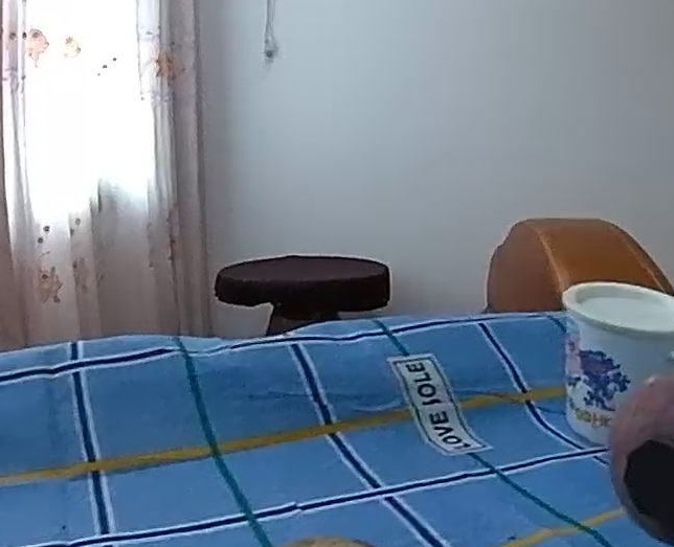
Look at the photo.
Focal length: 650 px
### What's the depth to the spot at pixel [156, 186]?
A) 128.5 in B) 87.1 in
B)

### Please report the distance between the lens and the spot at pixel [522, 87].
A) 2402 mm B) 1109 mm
A)

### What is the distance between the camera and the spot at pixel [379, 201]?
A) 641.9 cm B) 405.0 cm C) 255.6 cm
C)

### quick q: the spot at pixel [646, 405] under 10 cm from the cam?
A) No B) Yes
A)

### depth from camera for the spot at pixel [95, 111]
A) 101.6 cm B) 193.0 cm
B)

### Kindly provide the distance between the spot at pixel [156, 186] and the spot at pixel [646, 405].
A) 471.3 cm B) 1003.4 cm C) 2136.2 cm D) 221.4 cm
D)

